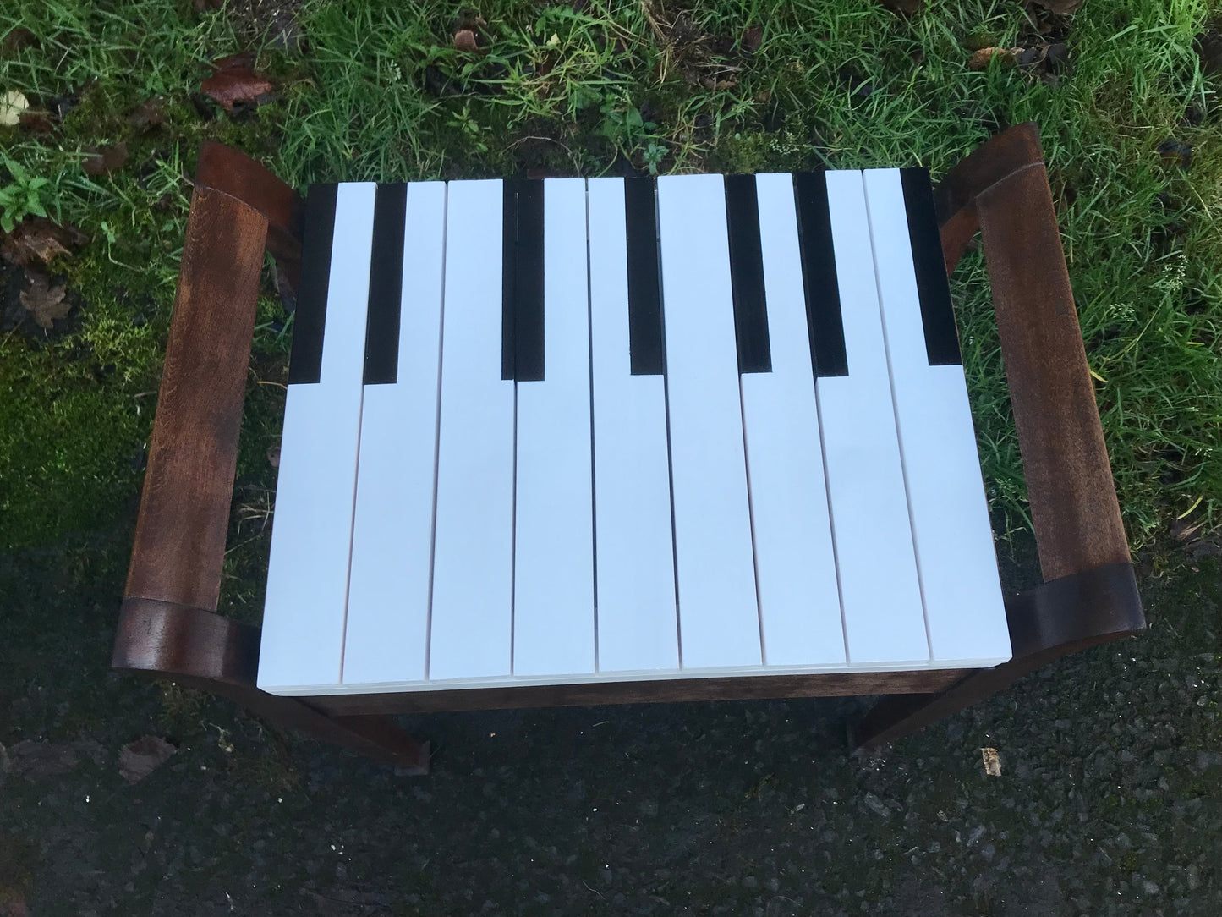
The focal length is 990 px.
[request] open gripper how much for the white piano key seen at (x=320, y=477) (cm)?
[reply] 4.6 cm
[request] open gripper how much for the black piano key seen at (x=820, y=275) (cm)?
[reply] 2.2 cm
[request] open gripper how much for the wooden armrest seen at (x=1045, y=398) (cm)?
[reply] 4.8 cm
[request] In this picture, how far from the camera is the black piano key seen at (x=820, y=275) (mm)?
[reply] 663 mm
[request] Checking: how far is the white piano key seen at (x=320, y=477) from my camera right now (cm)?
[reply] 61.9 cm
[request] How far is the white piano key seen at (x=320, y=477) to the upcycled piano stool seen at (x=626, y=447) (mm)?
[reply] 193 mm
